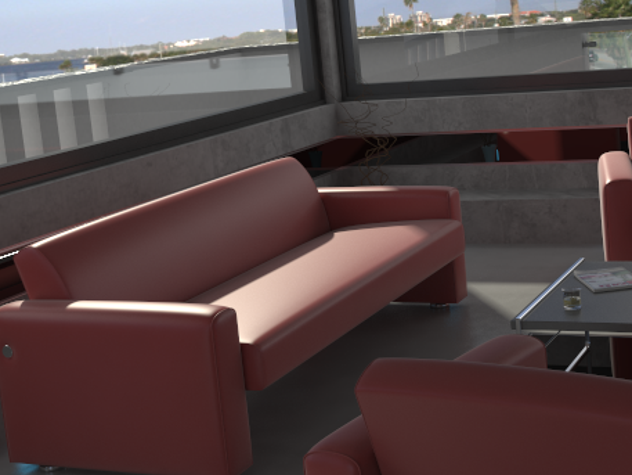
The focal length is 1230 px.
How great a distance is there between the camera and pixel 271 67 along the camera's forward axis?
332 inches

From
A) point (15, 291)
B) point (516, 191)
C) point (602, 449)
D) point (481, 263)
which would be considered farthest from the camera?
point (516, 191)

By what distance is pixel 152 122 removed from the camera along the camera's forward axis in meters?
7.19

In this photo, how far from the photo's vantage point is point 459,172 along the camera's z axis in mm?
8655

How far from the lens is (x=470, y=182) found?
340 inches

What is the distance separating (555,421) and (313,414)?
2742mm

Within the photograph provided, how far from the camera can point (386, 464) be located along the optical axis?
3.02 meters

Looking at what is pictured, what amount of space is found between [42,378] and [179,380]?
0.63 meters

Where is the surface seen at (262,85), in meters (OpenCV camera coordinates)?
(-0.36, -1.03, 8.32)

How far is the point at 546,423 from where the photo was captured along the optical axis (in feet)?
8.70

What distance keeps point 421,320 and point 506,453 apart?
12.5ft

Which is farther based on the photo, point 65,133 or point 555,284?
point 65,133

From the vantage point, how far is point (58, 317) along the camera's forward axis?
4764 millimetres

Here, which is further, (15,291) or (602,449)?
(15,291)

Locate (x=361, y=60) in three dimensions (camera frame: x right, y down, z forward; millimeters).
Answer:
(338, -1310, 9016)

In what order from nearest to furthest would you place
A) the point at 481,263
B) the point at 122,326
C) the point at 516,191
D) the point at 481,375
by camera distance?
the point at 481,375, the point at 122,326, the point at 481,263, the point at 516,191

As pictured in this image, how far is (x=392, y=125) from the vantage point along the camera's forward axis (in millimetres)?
8813

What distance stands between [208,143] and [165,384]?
10.1ft

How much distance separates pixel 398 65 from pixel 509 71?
2.78 feet

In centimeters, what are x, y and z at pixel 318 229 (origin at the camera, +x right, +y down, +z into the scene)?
(2, -5, 677)

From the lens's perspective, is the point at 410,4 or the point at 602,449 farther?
the point at 410,4

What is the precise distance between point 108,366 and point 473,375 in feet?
7.26

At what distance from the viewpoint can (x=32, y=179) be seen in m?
6.16
